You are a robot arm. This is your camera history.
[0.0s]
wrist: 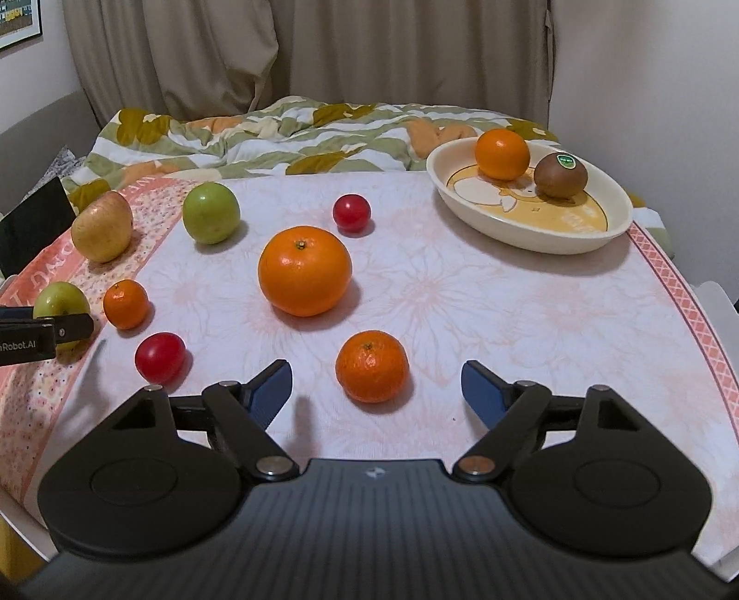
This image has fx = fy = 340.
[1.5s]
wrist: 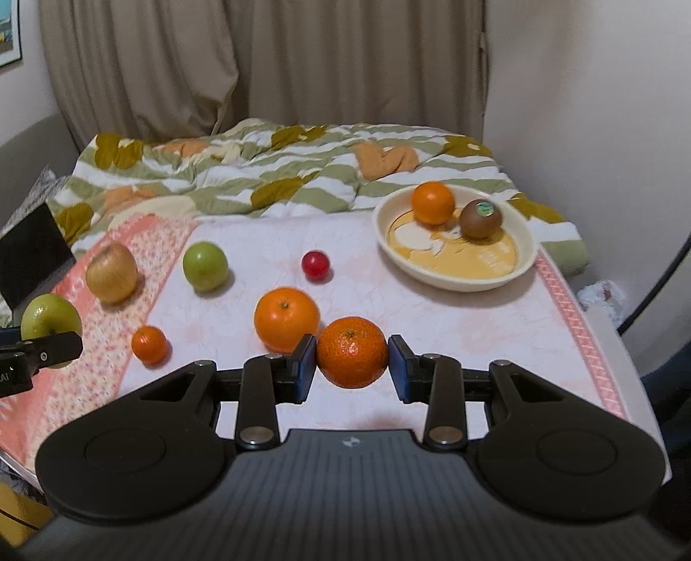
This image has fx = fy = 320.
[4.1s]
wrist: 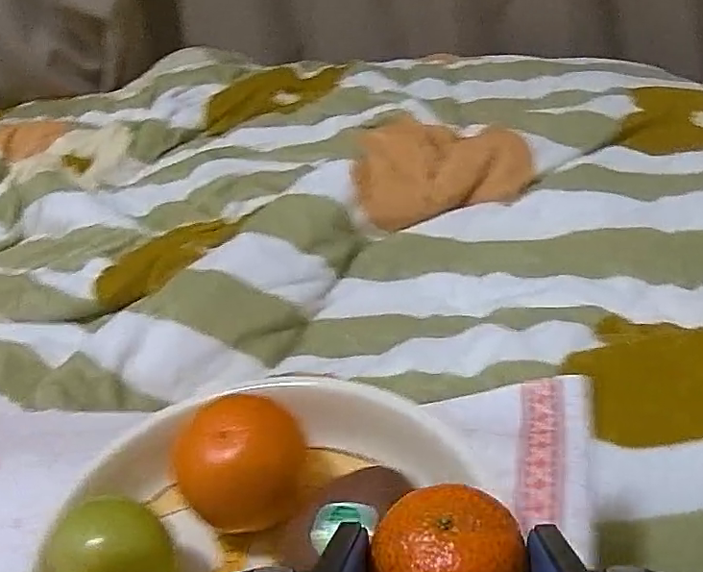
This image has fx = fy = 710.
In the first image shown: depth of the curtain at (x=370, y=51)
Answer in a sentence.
In camera coordinates, the curtain at (x=370, y=51) has a depth of 1187 mm.

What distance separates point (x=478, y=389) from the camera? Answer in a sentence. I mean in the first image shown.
The distance from the camera to point (x=478, y=389) is 118 mm.

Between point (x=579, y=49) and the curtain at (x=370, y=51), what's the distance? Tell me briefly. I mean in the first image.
Straight-line distance, point (x=579, y=49) to the curtain at (x=370, y=51): 825 mm.

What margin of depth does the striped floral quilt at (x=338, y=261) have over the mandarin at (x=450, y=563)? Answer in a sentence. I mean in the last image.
With the mandarin at (x=450, y=563) set to zero depth, the striped floral quilt at (x=338, y=261) sits at 660 mm.

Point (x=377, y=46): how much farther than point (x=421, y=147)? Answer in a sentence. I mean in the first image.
From the viewpoint, point (x=377, y=46) is farther than point (x=421, y=147) by approximately 334 mm.

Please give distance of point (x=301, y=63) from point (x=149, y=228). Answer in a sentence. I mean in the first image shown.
A straight line from point (x=301, y=63) to point (x=149, y=228) would be 1234 mm long.

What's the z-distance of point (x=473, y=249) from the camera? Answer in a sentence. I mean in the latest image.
Point (x=473, y=249) is at a depth of 760 mm.

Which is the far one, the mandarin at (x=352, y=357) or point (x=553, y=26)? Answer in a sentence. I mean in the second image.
Out of the mandarin at (x=352, y=357) and point (x=553, y=26), the one further from the camera is point (x=553, y=26).

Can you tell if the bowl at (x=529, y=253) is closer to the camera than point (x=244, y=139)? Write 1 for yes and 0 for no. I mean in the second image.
1

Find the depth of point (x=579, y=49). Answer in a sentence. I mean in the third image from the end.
Seen from the camera, point (x=579, y=49) lies at a depth of 822 mm.

